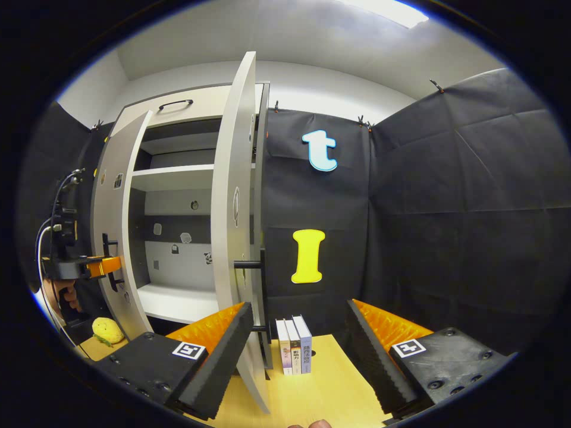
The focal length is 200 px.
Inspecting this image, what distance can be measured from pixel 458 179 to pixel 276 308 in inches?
23.71

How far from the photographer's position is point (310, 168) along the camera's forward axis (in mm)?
570

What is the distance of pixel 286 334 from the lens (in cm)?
22.3

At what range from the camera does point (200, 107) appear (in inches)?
7.60

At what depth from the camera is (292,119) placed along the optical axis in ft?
1.90

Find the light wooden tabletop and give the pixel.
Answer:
(327,387)

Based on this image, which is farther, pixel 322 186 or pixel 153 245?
pixel 322 186

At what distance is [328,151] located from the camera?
580 millimetres

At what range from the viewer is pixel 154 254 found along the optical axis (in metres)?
0.28

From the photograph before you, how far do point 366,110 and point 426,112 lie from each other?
391mm

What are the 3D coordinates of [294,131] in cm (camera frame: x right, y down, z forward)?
(2.7, -30.8, 57.6)

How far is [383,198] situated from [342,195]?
131mm

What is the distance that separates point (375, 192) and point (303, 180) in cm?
23.1

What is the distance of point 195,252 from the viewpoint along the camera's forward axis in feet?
0.98

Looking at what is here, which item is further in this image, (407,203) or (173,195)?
(407,203)

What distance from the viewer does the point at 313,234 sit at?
22.04 inches

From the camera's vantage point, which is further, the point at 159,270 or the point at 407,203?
the point at 407,203

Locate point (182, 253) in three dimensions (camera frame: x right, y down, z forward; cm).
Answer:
(-18.2, 7.7, 29.4)
